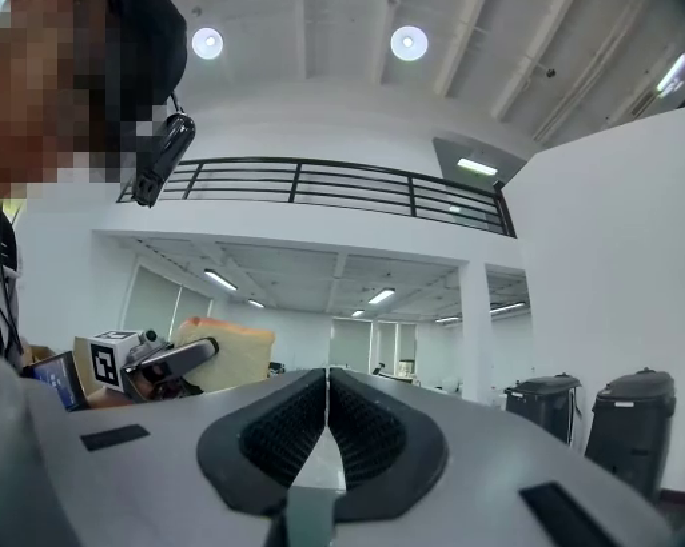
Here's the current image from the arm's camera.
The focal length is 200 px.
depth reading for pixel column 206, row 235 = 6.4 feet
distance from camera to pixel column 275, row 218 = 6.7 feet
farther one between pixel column 289, row 316 and pixel column 418, row 180 = Pixel column 289, row 316
pixel column 418, row 180 to pixel column 275, row 218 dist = 6.7 feet
measured depth of pixel column 371, row 119 = 9.8 feet
